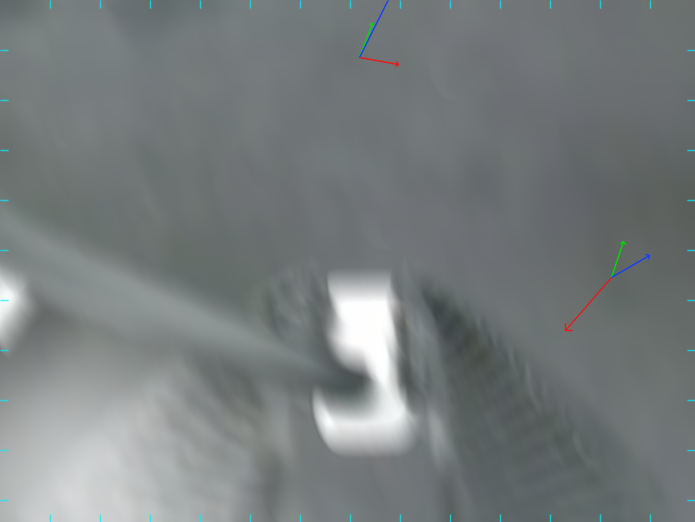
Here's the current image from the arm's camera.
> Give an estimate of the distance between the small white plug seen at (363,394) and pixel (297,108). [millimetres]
109
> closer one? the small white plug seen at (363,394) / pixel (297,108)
small white plug seen at (363,394)
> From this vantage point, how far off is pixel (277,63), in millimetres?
212
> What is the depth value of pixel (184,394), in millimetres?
105
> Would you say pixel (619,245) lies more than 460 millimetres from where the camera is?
Nope.
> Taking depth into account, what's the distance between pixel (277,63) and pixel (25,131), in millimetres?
68
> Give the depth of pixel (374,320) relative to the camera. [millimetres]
130
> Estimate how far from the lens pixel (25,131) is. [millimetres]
220
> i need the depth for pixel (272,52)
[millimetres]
212
